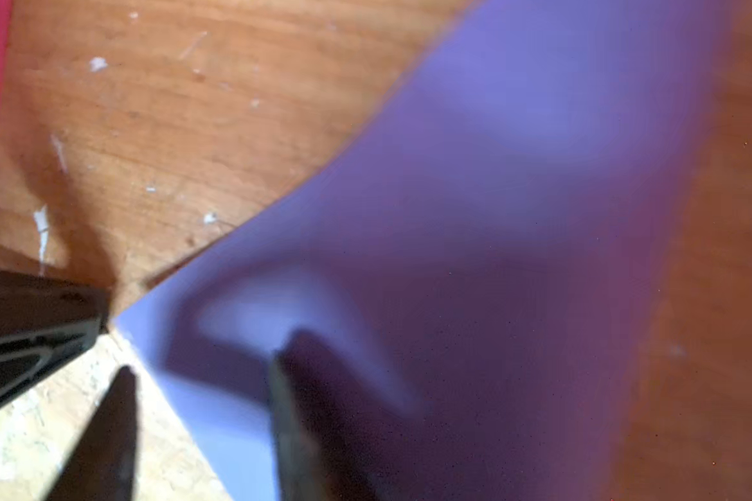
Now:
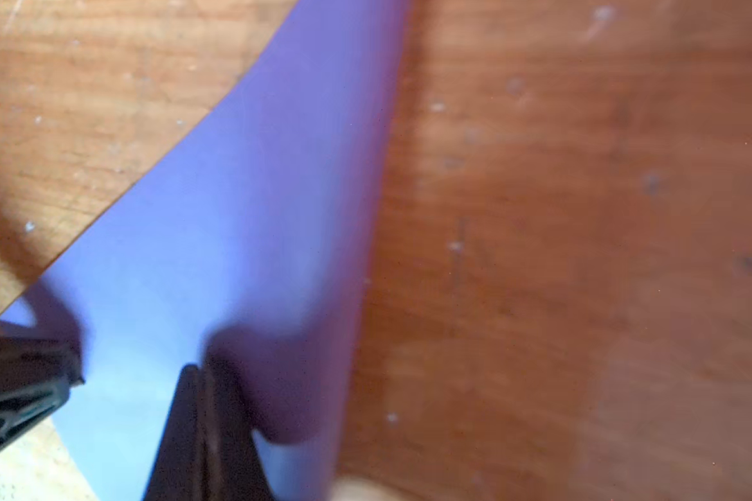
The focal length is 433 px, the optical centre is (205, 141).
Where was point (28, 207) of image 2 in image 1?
[214, 197]
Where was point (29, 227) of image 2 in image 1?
[210, 218]
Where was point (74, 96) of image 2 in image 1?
[314, 86]
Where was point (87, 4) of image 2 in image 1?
out of view
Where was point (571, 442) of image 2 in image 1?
out of view
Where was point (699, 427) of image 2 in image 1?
out of view
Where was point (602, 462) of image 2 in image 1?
out of view
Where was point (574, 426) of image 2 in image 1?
out of view
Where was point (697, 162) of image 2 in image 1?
out of view
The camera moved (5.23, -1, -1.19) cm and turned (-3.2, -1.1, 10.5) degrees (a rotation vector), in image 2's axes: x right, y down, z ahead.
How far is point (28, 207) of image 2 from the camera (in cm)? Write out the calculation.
Same point in image 1: (214, 197)
Lens distortion: small
Corrected for the turn = (214, 197) rotated by (3.2, 1.1, -10.5) degrees = (230, 169)
Shift in x = 230 - 28 = 202 px
Pixels from centre = 230 - 205 = 25 px
Depth = (focal length * move right - pixels from centre * move ahead) / shift = (433 * 5.23 - 25 * (-1.19)) / 202 = (2264.59 - (-29.75)) / 202 = 2294.34 / 202 = 11.4 cm
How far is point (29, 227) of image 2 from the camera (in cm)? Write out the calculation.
Same point in image 1: (210, 218)
Lens distortion: small
Corrected for the turn = (210, 218) rotated by (3.2, 1.1, -10.5) degrees = (230, 191)
Shift in x = 230 - 29 = 201 px
Pixels from centre = 230 - 205 = 25 px
Depth = (focal length * move right - pixels from centre * move ahead) / shift = (433 * 5.23 - 25 * (-1.19)) / 201 = (2264.59 - (-29.75)) / 201 = 2294.34 / 201 = 11.4 cm
